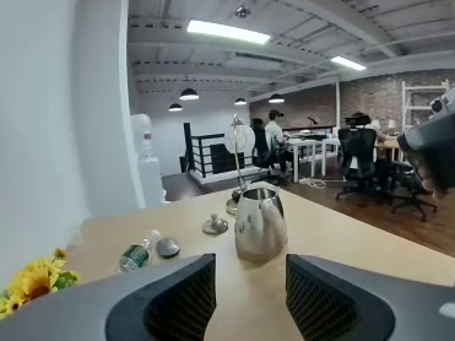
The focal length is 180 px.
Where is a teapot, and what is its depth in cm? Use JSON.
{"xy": [258, 226], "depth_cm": 45.2}
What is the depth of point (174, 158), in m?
5.729
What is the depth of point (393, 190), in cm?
240.4
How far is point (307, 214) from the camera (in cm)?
71.0
